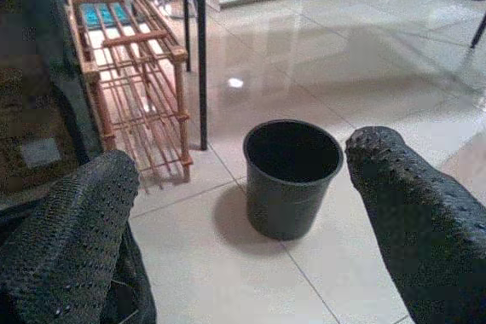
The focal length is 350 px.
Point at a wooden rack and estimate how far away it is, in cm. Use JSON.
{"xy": [143, 40], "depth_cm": 85.2}
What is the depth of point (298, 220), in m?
0.874
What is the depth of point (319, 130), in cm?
90.5
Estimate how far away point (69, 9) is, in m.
1.029
